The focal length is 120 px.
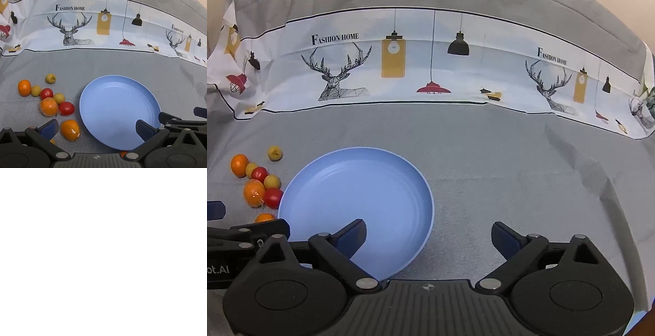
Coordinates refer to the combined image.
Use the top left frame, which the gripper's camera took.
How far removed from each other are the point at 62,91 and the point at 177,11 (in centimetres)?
74.9

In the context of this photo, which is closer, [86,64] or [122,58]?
[86,64]

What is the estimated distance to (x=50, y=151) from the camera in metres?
0.058

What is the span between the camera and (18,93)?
24.6 cm

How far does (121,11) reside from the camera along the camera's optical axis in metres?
0.487

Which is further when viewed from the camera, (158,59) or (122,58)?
(158,59)

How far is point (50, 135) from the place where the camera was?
10.5 centimetres

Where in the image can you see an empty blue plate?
(117, 106)

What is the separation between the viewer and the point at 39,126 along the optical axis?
0.695 feet

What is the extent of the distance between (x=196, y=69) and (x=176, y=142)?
71.3 centimetres

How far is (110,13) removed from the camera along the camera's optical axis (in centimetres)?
48.4

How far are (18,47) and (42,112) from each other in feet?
1.104

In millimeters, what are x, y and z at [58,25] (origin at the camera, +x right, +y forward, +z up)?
(-194, 457, 262)

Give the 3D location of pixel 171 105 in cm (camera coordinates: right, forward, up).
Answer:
(21.7, 33.1, -6.5)

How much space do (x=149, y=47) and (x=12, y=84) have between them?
0.566m

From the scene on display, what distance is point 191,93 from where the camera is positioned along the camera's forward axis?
39.8 cm

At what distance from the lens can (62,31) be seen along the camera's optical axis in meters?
0.469

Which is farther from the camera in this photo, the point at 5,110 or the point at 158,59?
the point at 158,59
